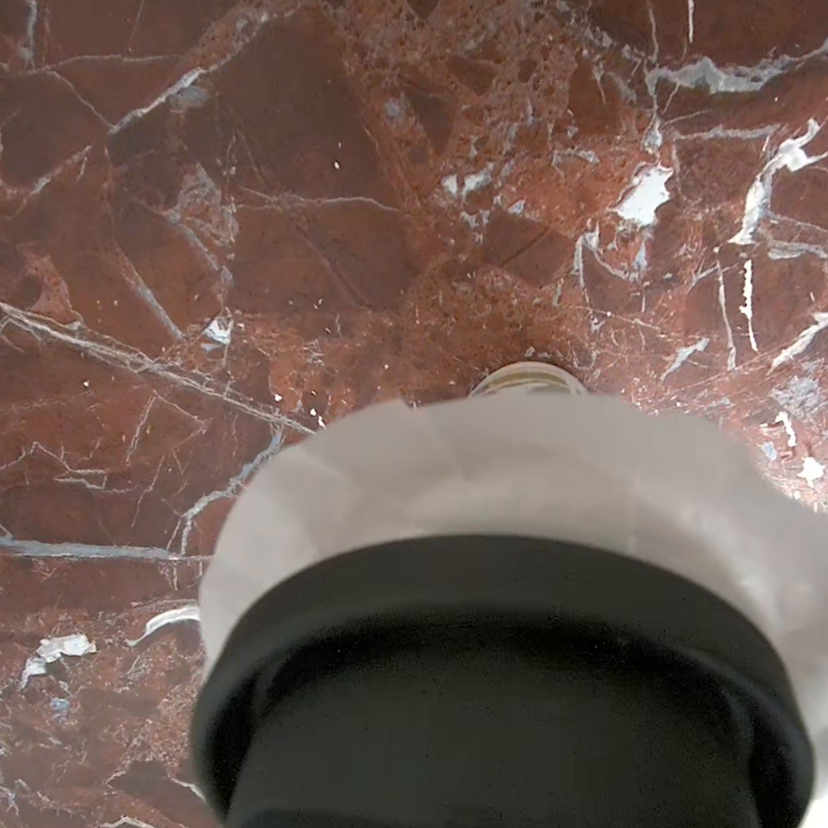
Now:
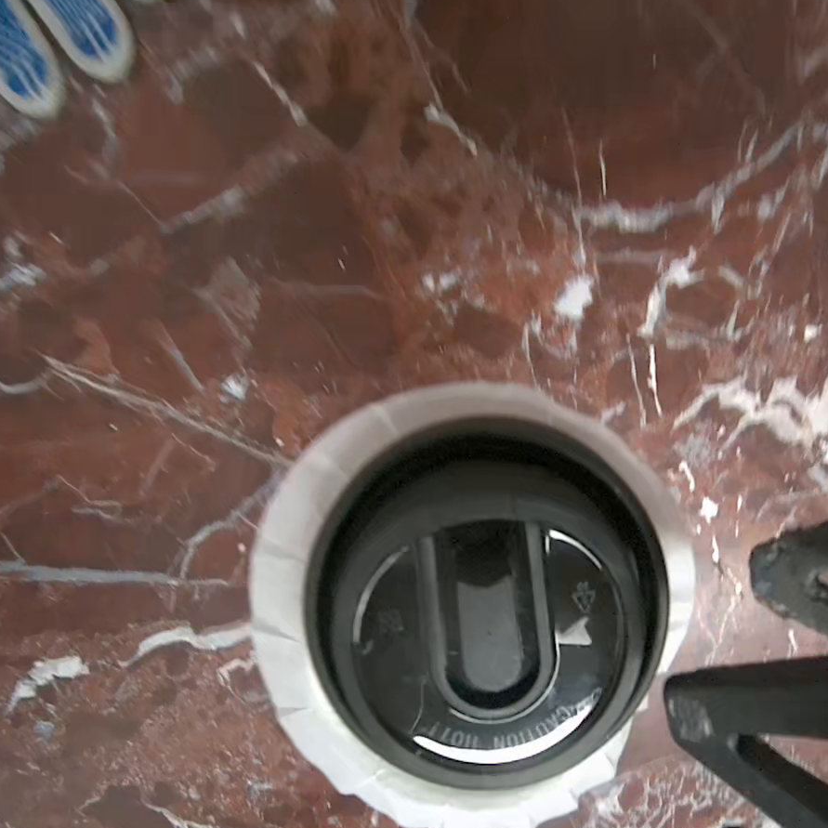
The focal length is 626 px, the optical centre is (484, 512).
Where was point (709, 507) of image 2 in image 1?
[812, 469]
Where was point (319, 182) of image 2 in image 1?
[300, 51]
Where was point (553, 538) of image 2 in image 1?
moved
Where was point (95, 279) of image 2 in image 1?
[38, 201]
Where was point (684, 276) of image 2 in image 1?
[799, 159]
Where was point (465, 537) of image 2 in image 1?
moved
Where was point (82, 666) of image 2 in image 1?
[89, 644]
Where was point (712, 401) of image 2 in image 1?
[826, 333]
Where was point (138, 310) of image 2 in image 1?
[95, 240]
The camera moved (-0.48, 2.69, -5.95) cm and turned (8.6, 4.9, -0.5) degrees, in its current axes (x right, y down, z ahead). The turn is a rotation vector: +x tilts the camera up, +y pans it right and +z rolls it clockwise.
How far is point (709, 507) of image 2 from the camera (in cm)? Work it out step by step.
In image 1: (812, 469)
Lens distortion: small
Corrected for the turn = (812, 469) rotated by (-8.6, -4.9, 0.5) degrees = (747, 566)
Parallax in y = 566 - 507 = 59 px
Pixels from centre = 566 - 512 = 54 px
Depth = (focal length * move down - pixels from centre * move ahead) / parallax = (626 * 2.69 - 54 * (-5.95)) / 59 = (1683.94 - (-321.3)) / 59 = 2005.24 / 59 = 34.0 cm
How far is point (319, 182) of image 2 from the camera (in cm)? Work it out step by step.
In image 1: (300, 51)
Lens distortion: small, but non-square pixels can throw off triangulation
Depth by eye ~ 29.1 cm
